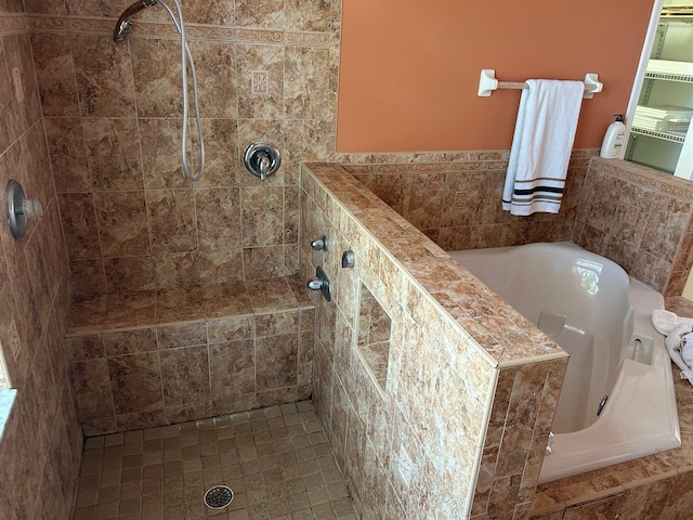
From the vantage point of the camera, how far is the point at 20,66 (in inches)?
64.9

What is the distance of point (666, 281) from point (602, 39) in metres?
1.15

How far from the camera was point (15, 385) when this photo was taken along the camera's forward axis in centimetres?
131

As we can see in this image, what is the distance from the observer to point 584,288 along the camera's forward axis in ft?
8.35

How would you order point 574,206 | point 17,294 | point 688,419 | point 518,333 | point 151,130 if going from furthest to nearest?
point 574,206 > point 151,130 > point 688,419 > point 17,294 > point 518,333

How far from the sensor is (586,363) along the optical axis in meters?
2.41

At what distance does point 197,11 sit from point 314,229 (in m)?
0.91

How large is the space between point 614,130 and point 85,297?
257cm

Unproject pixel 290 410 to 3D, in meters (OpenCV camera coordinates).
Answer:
(-0.25, 0.67, 2.35)

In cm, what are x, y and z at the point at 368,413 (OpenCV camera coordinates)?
(7, 49, 170)

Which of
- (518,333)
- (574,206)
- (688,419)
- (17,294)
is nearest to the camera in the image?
(518,333)

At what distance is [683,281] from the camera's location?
2385mm

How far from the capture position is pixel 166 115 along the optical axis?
2.05m

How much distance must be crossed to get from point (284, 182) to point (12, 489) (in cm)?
146

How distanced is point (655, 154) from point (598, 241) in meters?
0.75

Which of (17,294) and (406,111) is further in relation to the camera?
(406,111)

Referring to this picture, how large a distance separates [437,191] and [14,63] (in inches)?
67.3

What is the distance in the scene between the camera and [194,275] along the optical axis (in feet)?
7.68

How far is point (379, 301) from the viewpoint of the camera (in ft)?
5.11

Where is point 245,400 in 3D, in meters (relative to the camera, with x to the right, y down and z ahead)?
(-0.44, 0.61, 2.30)

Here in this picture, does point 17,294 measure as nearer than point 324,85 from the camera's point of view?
Yes

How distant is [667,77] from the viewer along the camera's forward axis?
2.83m

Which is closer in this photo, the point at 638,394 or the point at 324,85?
the point at 638,394
